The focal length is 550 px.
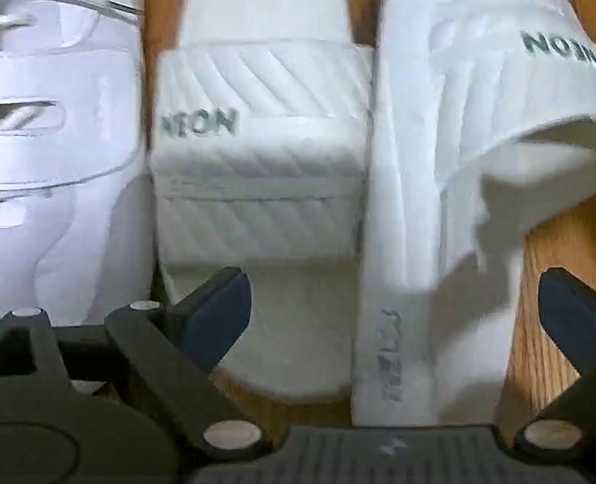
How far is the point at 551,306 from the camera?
0.13 metres

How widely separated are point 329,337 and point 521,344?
0.10 meters

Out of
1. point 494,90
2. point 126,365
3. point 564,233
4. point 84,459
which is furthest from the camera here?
point 564,233

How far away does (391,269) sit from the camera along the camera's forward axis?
18.0 cm

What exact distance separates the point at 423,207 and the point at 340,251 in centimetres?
4.0

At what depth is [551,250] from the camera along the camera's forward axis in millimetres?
266

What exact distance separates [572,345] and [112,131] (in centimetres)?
19.0

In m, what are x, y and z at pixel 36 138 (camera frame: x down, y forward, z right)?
(-0.037, 0.198, -0.105)

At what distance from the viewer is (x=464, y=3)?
0.19m

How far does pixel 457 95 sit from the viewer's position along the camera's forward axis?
0.18 meters

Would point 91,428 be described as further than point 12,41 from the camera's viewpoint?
No

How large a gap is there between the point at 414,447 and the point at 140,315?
6.2 centimetres

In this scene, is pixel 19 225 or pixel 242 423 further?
pixel 19 225

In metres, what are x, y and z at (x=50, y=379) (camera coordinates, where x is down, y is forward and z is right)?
(0.024, 0.082, -0.041)

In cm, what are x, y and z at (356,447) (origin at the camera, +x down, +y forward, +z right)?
(2.6, 6.5, 0.7)

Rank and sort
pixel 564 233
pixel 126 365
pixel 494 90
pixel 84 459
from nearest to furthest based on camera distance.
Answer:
pixel 84 459 < pixel 126 365 < pixel 494 90 < pixel 564 233

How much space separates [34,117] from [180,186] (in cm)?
6.8

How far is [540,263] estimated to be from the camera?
26.5cm

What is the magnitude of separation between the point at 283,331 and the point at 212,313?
9.4 centimetres

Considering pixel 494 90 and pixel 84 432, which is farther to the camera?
pixel 494 90

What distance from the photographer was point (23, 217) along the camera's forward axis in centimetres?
20.3

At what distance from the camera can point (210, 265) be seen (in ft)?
0.71

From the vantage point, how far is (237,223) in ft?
0.67
